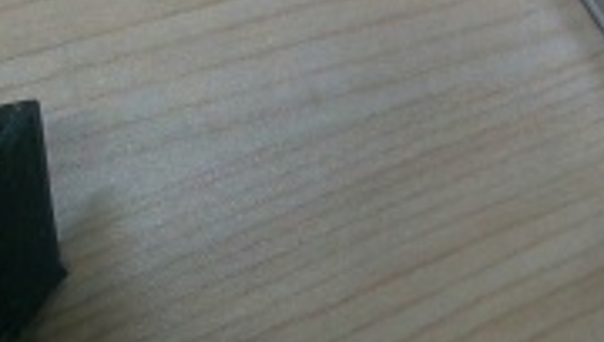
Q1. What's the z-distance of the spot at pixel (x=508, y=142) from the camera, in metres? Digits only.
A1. 0.104

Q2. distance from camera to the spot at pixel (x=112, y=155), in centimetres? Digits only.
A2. 10.6

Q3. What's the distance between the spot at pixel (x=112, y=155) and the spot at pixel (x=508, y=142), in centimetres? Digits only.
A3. 5.7

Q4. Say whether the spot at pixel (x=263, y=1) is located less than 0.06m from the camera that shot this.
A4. nope

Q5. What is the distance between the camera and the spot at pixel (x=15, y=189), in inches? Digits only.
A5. 3.1

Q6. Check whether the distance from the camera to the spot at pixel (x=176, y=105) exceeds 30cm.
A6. nope

